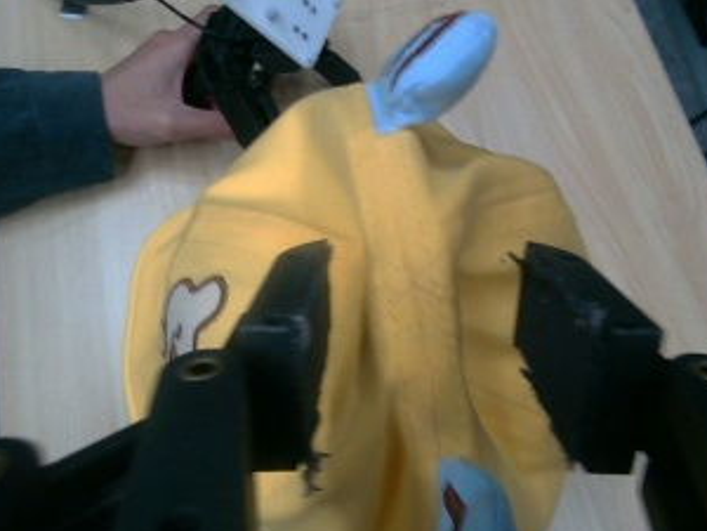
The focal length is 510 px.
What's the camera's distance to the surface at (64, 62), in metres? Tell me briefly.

The surface at (64, 62) appears at a camera distance of 0.440 metres.

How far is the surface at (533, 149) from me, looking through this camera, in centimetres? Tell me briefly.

Measured from the camera, the surface at (533, 149) is 43.8 centimetres away.

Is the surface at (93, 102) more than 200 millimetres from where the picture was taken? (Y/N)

Y

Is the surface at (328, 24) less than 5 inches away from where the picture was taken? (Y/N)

N

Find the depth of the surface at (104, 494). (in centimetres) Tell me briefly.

The surface at (104, 494) sits 6.6 centimetres from the camera.

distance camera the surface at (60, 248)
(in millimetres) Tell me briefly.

The range from the camera to the surface at (60, 248) is 398 millimetres.

